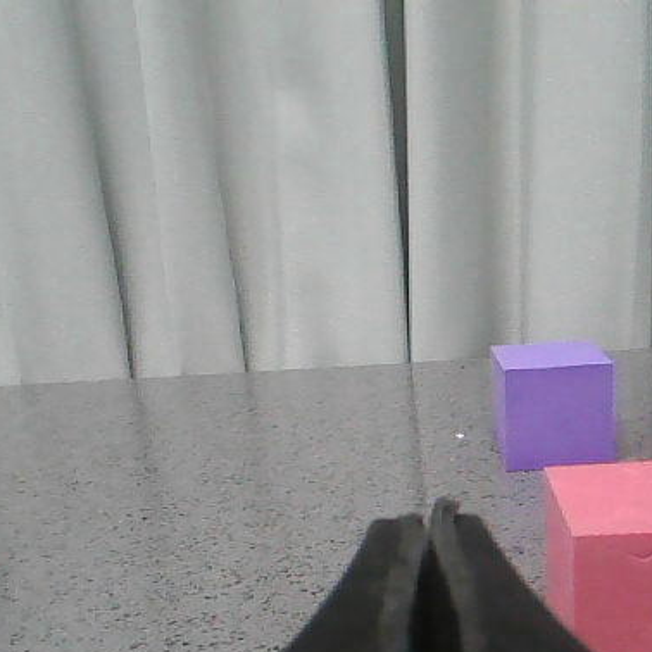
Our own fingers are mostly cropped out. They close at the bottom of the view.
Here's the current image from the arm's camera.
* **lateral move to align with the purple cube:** right 0.075m
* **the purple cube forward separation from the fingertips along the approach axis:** 0.336m
